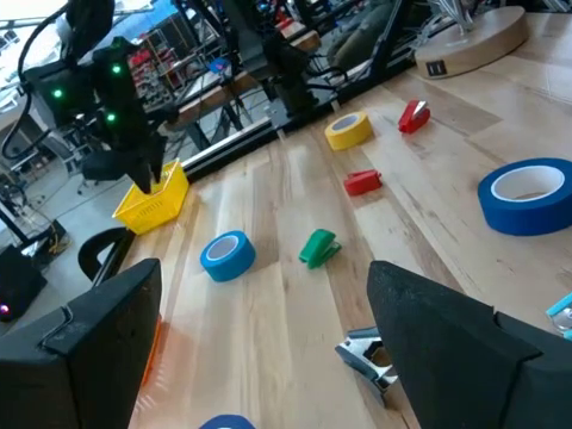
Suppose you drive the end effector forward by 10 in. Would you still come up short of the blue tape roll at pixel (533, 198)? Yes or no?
No
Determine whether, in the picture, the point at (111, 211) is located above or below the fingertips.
Above
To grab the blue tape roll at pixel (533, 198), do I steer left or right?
Right
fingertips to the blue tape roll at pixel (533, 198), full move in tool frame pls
8.0 in right / 1.0 in down / 6.5 in forward
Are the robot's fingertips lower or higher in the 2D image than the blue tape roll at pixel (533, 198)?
Lower
